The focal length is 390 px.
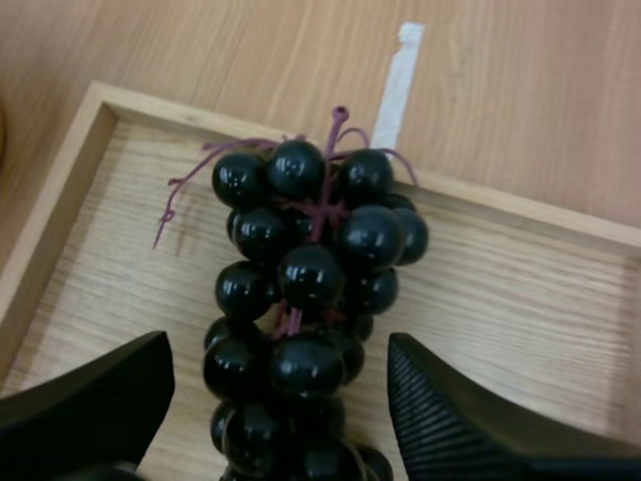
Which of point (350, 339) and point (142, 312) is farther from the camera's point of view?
point (142, 312)

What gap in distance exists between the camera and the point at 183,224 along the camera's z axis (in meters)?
0.169

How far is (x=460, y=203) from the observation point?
0.164 metres

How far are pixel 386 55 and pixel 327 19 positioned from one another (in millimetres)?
37

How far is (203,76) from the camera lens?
195mm

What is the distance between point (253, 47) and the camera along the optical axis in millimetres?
199

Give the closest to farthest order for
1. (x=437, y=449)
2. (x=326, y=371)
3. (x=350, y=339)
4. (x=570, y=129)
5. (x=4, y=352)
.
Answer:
1. (x=437, y=449)
2. (x=326, y=371)
3. (x=350, y=339)
4. (x=4, y=352)
5. (x=570, y=129)

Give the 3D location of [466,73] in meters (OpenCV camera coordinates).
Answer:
(0.073, -0.087, 0.197)

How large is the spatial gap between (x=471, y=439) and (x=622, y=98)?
212mm

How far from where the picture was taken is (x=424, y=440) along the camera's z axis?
0.084 meters

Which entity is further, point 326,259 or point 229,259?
point 229,259

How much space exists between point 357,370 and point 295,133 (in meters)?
0.116

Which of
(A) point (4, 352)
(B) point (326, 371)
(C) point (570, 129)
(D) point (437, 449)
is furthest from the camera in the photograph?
(C) point (570, 129)

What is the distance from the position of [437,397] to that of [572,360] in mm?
116

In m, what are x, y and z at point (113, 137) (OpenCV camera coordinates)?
(-0.096, -0.049, 0.177)

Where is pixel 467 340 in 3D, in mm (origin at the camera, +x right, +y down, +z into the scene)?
(60, 40, 161)

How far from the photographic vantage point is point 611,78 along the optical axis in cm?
19.7

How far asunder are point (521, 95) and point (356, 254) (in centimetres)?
14.1

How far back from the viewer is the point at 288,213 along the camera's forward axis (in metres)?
0.137

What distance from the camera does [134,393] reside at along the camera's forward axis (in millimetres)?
95

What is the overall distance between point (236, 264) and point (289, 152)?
0.139ft

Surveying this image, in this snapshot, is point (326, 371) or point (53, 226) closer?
point (326, 371)

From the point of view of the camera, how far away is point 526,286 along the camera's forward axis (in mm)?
166
